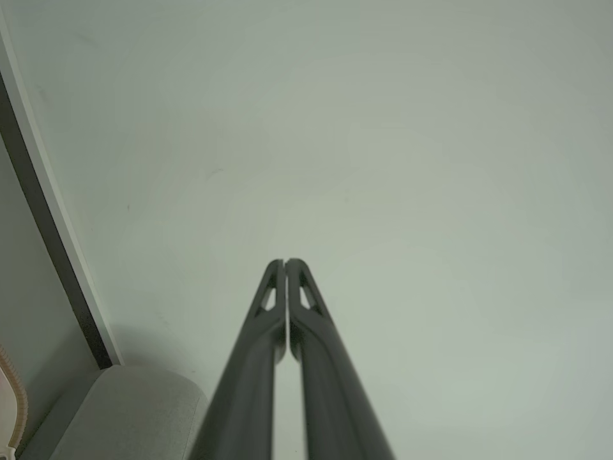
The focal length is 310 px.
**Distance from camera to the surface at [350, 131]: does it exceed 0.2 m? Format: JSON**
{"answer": true}

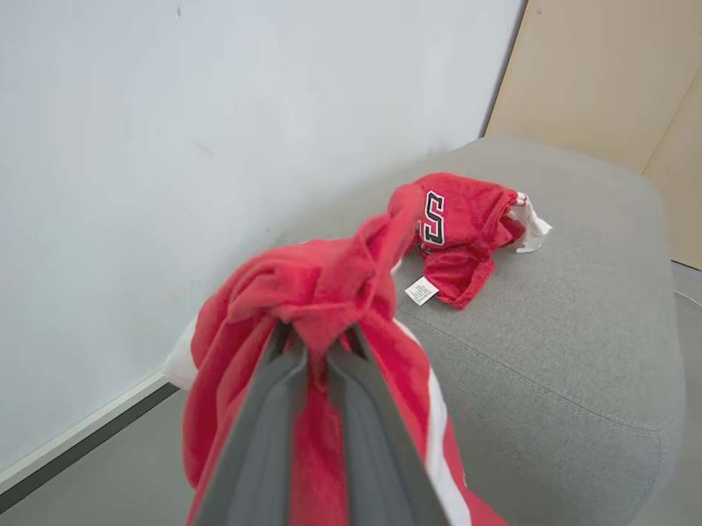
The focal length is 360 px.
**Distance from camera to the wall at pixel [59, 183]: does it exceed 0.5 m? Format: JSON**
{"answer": false}

